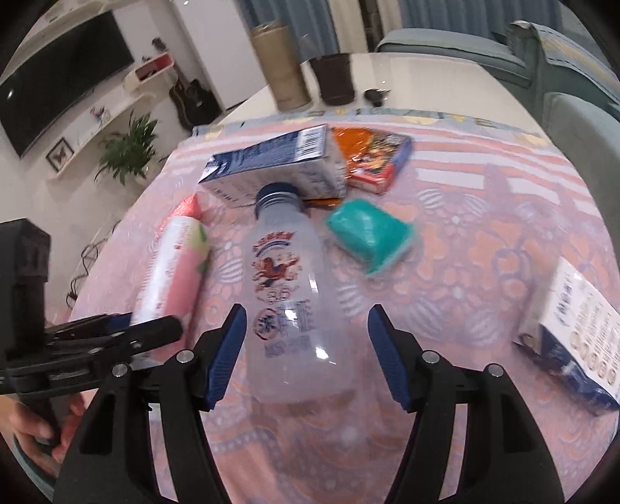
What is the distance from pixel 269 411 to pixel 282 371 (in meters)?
0.05

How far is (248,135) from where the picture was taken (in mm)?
359

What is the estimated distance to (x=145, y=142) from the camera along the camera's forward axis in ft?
3.73

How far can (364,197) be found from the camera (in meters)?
0.21

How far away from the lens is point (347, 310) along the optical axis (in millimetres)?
154

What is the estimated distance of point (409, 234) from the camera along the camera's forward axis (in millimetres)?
153

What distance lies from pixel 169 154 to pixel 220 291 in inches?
74.76

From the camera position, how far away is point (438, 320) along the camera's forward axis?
5.20 inches

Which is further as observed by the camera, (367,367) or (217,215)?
(217,215)

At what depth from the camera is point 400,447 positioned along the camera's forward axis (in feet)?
0.31

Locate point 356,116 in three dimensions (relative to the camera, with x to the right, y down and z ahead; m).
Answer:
(0.070, -0.202, 0.312)

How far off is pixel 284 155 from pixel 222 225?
0.11 metres

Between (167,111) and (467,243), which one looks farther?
(167,111)

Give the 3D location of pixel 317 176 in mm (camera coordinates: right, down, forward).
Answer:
(6, -56, 172)

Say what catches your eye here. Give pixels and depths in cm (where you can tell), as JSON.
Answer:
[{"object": "pale tabletop", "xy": [426, 89], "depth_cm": 34.7}, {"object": "black guitar", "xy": [193, 99], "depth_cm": 155.8}, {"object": "potted plant", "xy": [128, 151], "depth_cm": 103.3}, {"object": "dark television", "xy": [58, 78]}, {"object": "clear bottle", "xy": [286, 294]}]

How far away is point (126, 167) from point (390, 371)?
1614 millimetres

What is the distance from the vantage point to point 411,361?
75 mm

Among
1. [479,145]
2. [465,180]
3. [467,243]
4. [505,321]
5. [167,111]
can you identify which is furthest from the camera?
[167,111]
